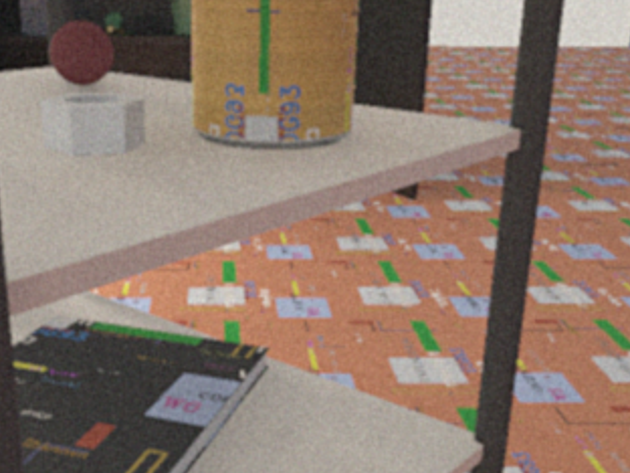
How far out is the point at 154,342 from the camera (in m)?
0.587

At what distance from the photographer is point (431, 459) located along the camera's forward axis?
0.487 m

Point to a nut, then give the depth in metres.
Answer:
(93, 124), 0.368 metres

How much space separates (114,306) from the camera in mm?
683

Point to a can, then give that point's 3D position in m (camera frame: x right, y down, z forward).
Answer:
[275, 7], at (-0.017, -0.093, 0.370)

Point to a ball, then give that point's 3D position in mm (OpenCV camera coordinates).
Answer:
[81, 53], at (-144, -112, 548)

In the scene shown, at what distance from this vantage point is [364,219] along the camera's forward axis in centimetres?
163.3
